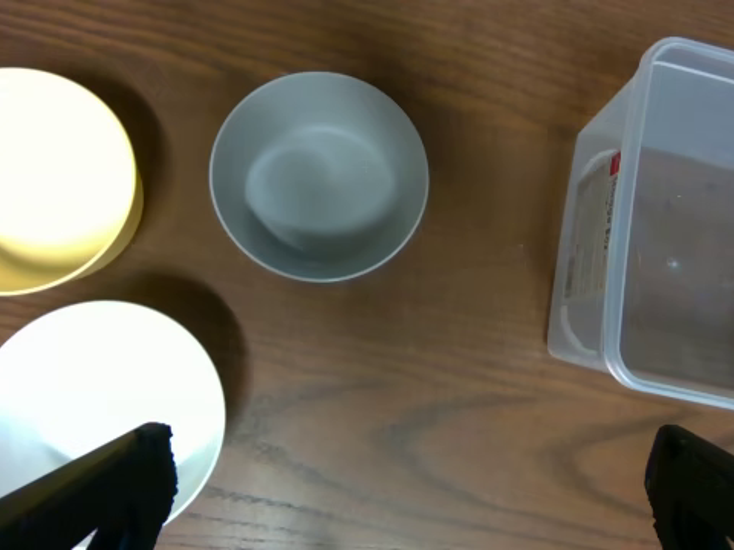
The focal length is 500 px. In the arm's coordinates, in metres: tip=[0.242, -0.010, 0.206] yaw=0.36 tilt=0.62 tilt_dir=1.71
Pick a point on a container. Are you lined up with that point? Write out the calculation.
Container: at (722, 295)
Where the gripper would land, going straight down: (344, 379)
Offset right in the image ≈ 0.266 m
Offset up in the image ≈ 0.059 m
Image right, in the arm's axes = (cos(yaw), sin(yaw)) = (cos(0.36), sin(0.36)) = (0.936, 0.352)
Image up, in the arm's axes = (-sin(yaw), cos(yaw)) = (-0.352, 0.936)
Move = offset right × image right + offset up × image up = 0.266 × (0.936, 0.352) + 0.059 × (-0.352, 0.936) = (0.228, 0.149) m
New position = tip + move = (0.242, -0.010) + (0.228, 0.149) = (0.470, 0.139) m
Distance to move = √(0.228² + 0.149²) = 0.272 m
Lined up (within 0.02 m)? 0.272 ≥ 0.02, so no
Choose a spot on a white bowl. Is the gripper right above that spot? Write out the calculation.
White bowl: at (103, 368)
Where the gripper would land, going straight down: (344, 379)
Offset right in the image ≈ -0.139 m
Offset up in the image ≈ 0.004 m
Image right, in the arm's axes = (cos(yaw), sin(yaw)) = (cos(0.36), sin(0.36)) = (0.936, 0.352)
Image up, in the arm's axes = (-sin(yaw), cos(yaw)) = (-0.352, 0.936)
Move = offset right × image right + offset up × image up = -0.139 × (0.936, 0.352) + 0.004 × (-0.352, 0.936) = (-0.132, -0.045) m
New position = tip + move = (0.242, -0.010) + (-0.132, -0.045) = (0.110, -0.055) m
Distance to move = √((-0.132)² + (-0.045)²) = 0.139 m
Lined up (within 0.02 m)? 0.139 ≥ 0.02, so no
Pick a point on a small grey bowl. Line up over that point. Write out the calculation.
Small grey bowl: at (317, 158)
Where the gripper would land, going straight down: (344, 379)
Offset right in the image ≈ -0.022 m
Offset up in the image ≈ 0.140 m
Image right, in the arm's axes = (cos(yaw), sin(yaw)) = (cos(0.36), sin(0.36)) = (0.936, 0.352)
Image up, in the arm's axes = (-sin(yaw), cos(yaw)) = (-0.352, 0.936)
Move = offset right × image right + offset up × image up = -0.022 × (0.936, 0.352) + 0.140 × (-0.352, 0.936) = (-0.070, 0.123) m
New position = tip + move = (0.242, -0.010) + (-0.070, 0.123) = (0.172, 0.113) m
Distance to move = √((-0.070)² + 0.123²) = 0.142 m
Lined up to begin with (within 0.02 m)? 0.142 ≥ 0.02, so no
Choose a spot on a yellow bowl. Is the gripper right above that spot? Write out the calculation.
Yellow bowl: at (25, 176)
Where the gripper would land, going straight down: (344, 379)
Offset right in the image ≈ -0.194 m
Offset up in the image ≈ 0.117 m
Image right, in the arm's axes = (cos(yaw), sin(yaw)) = (cos(0.36), sin(0.36)) = (0.936, 0.352)
Image up, in the arm's axes = (-sin(yaw), cos(yaw)) = (-0.352, 0.936)
Move = offset right × image right + offset up × image up = -0.194 × (0.936, 0.352) + 0.117 × (-0.352, 0.936) = (-0.223, 0.041) m
New position = tip + move = (0.242, -0.010) + (-0.223, 0.041) = (0.019, 0.031) m
Distance to move = √((-0.223)² + 0.041²) = 0.227 m
Lined up (within 0.02 m)? 0.227 ≥ 0.02, so no
